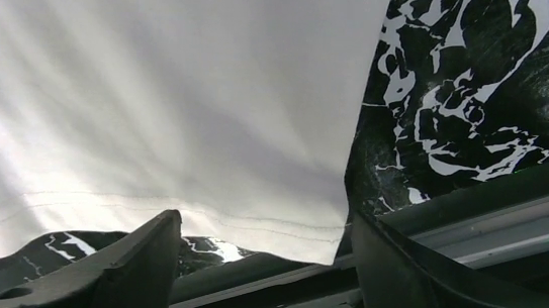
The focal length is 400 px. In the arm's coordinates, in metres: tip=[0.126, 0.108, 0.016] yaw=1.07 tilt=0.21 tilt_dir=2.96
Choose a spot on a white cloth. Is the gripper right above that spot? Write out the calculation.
White cloth: at (139, 70)
Where the gripper would land: (267, 202)
Gap right in the image ≈ -0.039 m
Gap up in the image ≈ 0.056 m
Image right, in the arm's axes = (cos(yaw), sin(yaw)) = (cos(1.07), sin(1.07)) = (0.480, 0.877)
Image up, in the arm's axes = (-sin(yaw), cos(yaw)) = (-0.877, 0.480)
Move = gap right × image right + gap up × image up = -0.039 × (0.480, 0.877) + 0.056 × (-0.877, 0.480) = (-0.068, -0.007) m
Goal = tip + move = (0.126, 0.108) + (-0.068, -0.007) = (0.058, 0.101) m
Length of the move = √((-0.068)² + (-0.007)²) = 0.068 m
Lined up (within 0.02 m)? 0.068 ≥ 0.02, so no
